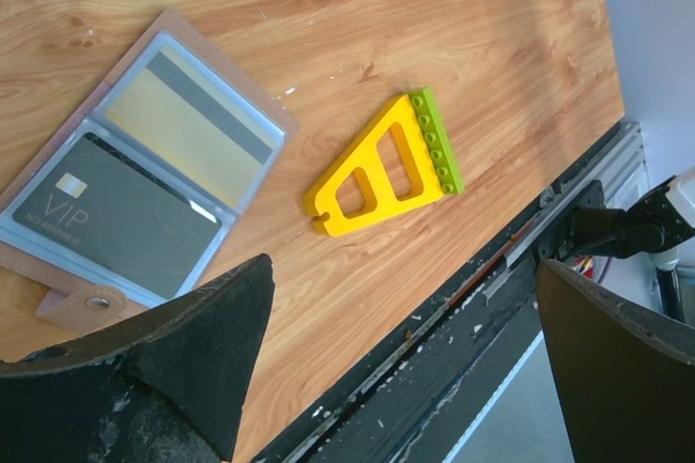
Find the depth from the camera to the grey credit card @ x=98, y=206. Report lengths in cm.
23.5 cm.
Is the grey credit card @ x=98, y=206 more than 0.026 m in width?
Yes.
